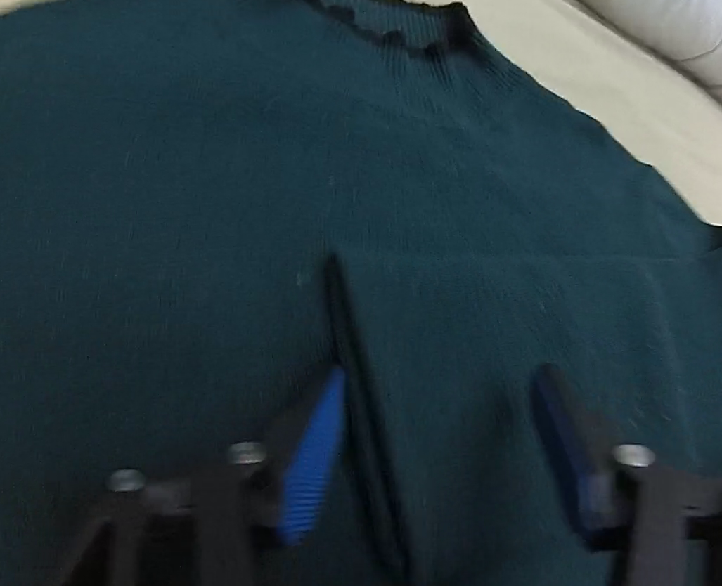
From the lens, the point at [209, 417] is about 10.8 centimetres away.
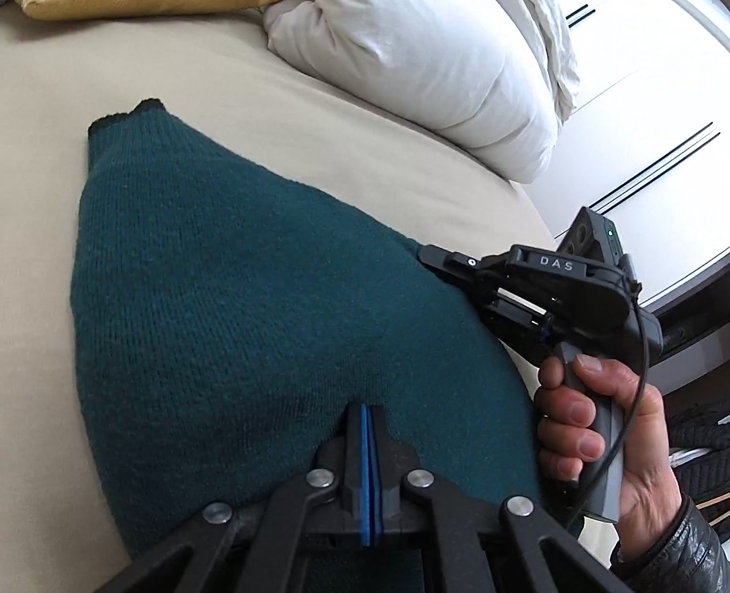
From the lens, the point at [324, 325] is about 11.3 centimetres away.
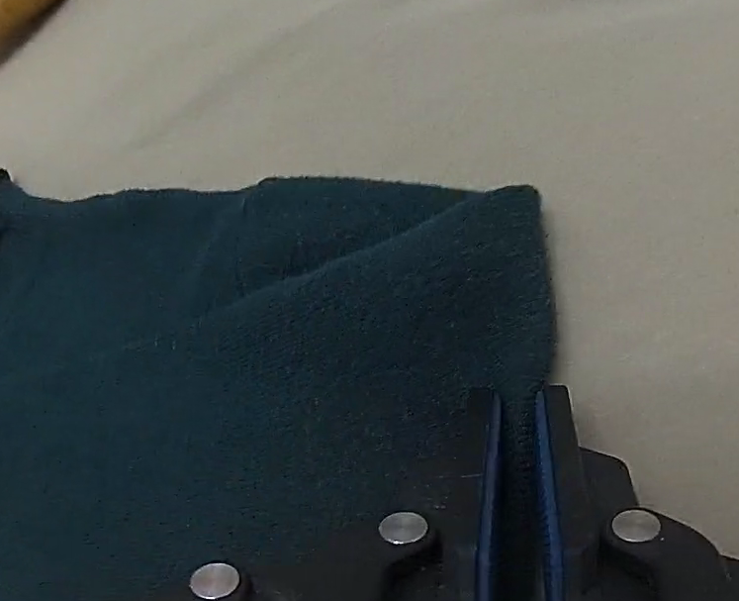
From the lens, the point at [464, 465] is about 9.1 centimetres away.
